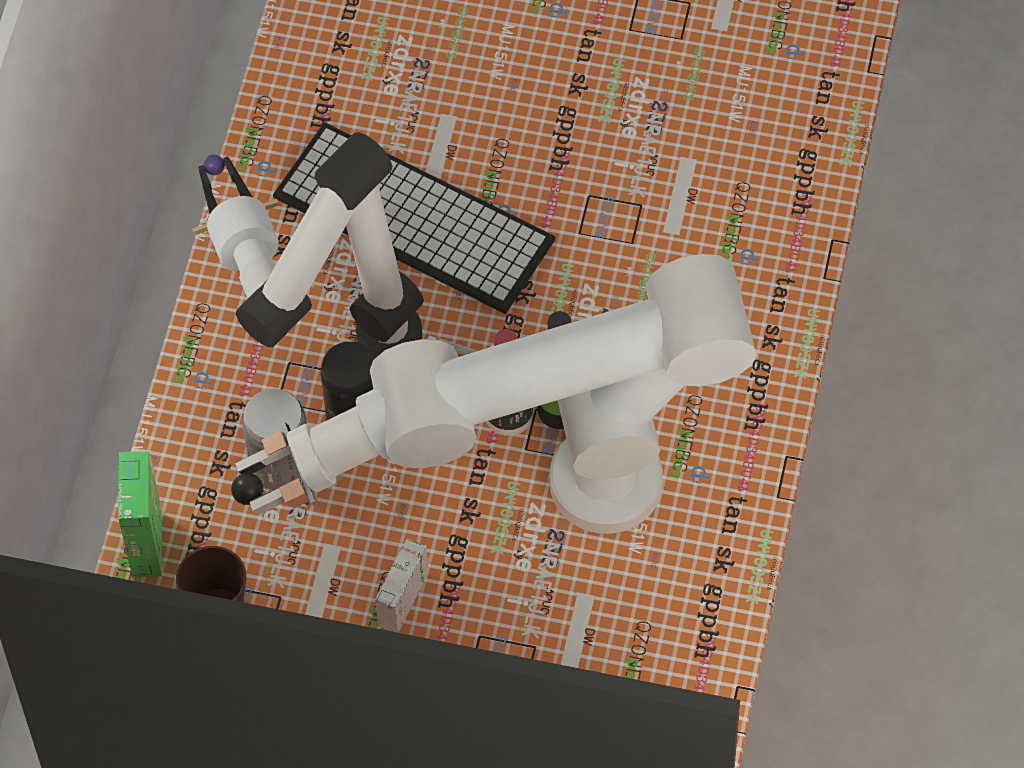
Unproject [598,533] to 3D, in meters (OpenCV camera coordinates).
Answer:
(0.110, 0.189, 4.935)

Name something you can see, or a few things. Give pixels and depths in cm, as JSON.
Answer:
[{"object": "keyboard", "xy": [436, 226], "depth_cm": 513.5}]

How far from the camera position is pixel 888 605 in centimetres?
578.1

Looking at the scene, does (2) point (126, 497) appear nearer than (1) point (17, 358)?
Yes

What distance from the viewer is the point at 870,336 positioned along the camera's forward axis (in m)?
5.998

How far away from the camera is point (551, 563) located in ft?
16.130

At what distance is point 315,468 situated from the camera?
4.732 meters

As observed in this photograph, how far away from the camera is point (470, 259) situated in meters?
5.109

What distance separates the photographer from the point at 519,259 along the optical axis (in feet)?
16.758

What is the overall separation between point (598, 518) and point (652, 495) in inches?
2.98

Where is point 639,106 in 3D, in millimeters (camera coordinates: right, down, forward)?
(171, -373, 5237)

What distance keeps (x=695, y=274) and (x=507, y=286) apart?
0.533m

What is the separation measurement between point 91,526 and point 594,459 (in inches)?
52.25

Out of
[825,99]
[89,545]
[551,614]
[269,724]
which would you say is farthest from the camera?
[89,545]

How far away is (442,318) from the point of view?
5.087 meters

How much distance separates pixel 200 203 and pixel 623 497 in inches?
56.38

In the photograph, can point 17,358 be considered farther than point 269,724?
Yes

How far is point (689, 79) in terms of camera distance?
17.244 ft
